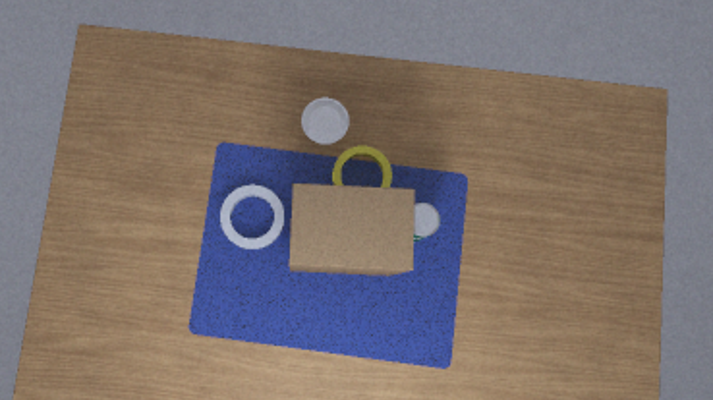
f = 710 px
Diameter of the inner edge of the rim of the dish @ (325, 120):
0.08 meters
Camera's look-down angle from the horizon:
81 deg
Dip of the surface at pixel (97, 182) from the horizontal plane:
0 deg
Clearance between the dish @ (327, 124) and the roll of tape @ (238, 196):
0.12 meters
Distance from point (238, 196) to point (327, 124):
0.20 meters
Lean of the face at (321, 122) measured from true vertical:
89 deg
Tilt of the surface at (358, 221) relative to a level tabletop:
0 deg
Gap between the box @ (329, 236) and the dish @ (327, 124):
0.11 meters
